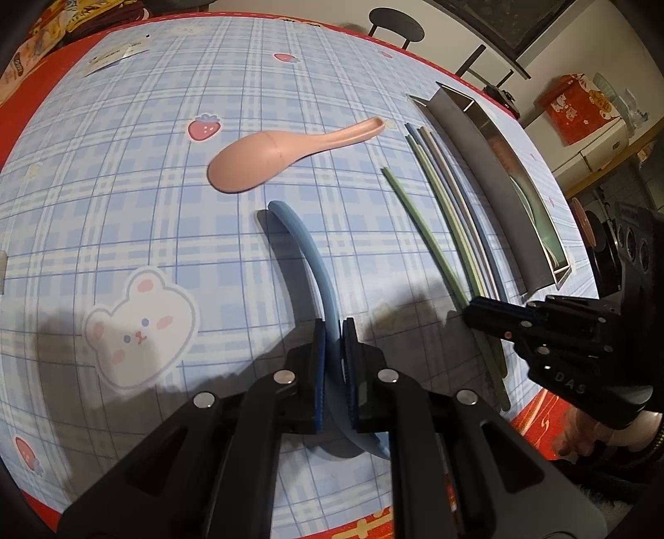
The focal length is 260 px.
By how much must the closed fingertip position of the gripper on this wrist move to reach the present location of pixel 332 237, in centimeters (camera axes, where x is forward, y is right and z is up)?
(2.1, 0.1, 5.2)

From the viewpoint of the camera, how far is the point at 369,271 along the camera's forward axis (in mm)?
153

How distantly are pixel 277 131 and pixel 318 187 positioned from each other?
47mm

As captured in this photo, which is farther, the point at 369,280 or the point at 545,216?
the point at 545,216

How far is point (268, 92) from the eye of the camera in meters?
0.183

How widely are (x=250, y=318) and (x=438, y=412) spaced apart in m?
0.093

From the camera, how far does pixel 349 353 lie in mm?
91

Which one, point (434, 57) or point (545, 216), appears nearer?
point (545, 216)

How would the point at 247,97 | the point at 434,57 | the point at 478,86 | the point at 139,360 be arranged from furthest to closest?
the point at 478,86 > the point at 434,57 > the point at 247,97 > the point at 139,360

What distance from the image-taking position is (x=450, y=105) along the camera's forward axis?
244 mm

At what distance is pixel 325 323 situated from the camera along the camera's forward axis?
115 millimetres

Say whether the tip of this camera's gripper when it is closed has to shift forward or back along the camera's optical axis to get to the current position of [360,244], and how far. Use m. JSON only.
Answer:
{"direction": "forward", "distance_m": 0.027}

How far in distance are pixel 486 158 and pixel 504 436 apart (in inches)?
10.88

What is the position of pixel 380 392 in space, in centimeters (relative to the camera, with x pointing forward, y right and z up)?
(7.1, 1.5, -3.9)

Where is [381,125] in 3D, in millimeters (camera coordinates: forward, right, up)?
(196, 43, 123)

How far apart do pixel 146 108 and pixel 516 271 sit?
0.380 metres

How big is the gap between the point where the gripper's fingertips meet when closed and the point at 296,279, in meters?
0.033

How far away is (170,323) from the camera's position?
10.3 cm

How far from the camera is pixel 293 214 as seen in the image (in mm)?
130

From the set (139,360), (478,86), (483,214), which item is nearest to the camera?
(139,360)

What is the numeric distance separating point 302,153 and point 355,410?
5.83 inches

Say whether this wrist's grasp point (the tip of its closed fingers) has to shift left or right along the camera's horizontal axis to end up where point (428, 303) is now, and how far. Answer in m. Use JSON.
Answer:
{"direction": "right", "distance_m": 0.064}

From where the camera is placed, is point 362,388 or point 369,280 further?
point 369,280

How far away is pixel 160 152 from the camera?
129mm

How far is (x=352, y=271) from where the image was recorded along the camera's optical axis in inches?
5.86

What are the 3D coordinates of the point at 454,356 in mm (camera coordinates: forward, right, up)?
(154, 84, -63)

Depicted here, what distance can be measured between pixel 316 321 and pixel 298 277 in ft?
0.090
